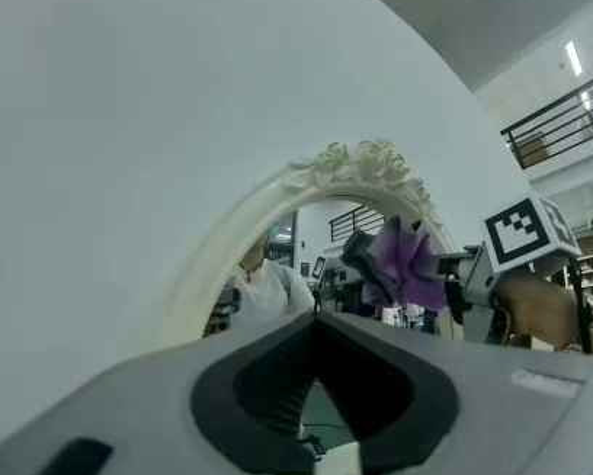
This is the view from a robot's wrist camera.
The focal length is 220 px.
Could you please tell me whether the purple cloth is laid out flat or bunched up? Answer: The purple cloth is bunched up.
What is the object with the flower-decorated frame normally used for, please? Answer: Looking at one's reflection
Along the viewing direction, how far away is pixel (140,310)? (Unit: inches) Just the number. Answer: 7.2
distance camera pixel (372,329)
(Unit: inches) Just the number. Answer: 3.6
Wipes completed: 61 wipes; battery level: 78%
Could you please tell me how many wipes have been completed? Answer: 61 wipes have been completed.
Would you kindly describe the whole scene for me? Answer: A gripper holds a purple cloth up near an arched mirror with a pale frame decorated with sculpted flowers, set against a plain white wall. A cube with a black and white square marker is attached near the gripper, and a hand is visible beside it. The mirror reflects a person in a white top, and a railing of an upper level can be seen at the right.
